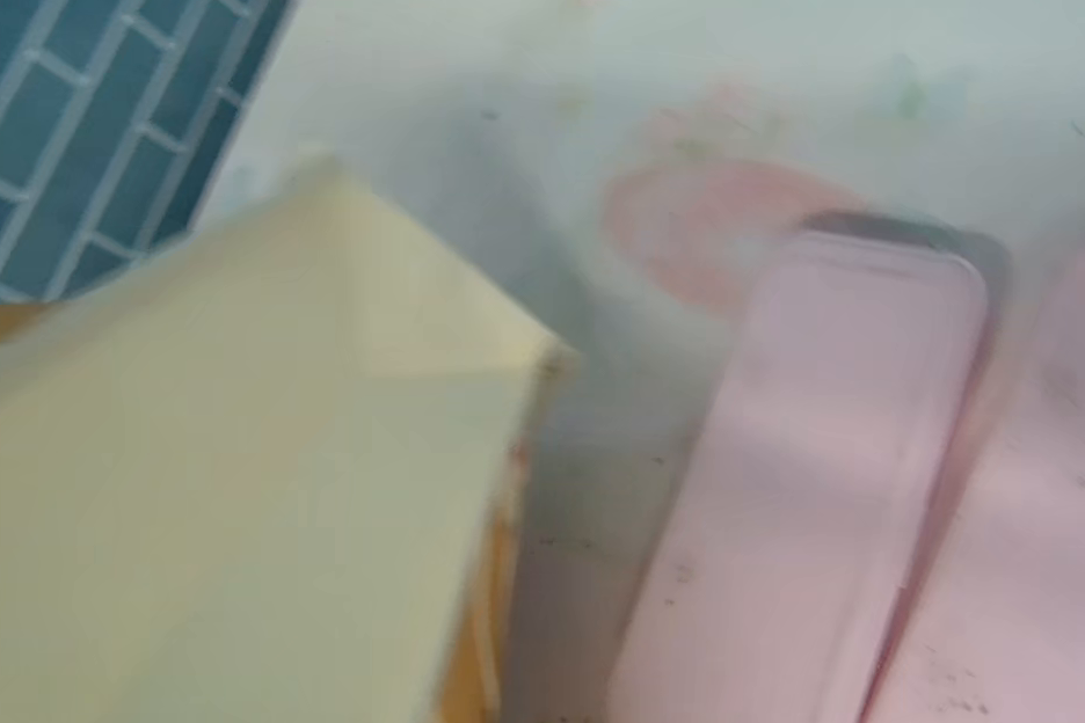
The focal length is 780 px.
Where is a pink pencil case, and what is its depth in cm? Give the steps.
Position in the image: (799, 513)
Edge pixels: (681, 485), (913, 559)
Apparent size = √((913 − 681)² + (559 − 485)²) = 244 px
True size ≈ 8.7 cm
Distance from the camera = focal length × true size / apparent size = 780 × 8.7 / 244 = 27.8 cm
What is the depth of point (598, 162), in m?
0.43
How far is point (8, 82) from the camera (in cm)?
54.0
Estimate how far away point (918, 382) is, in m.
0.28
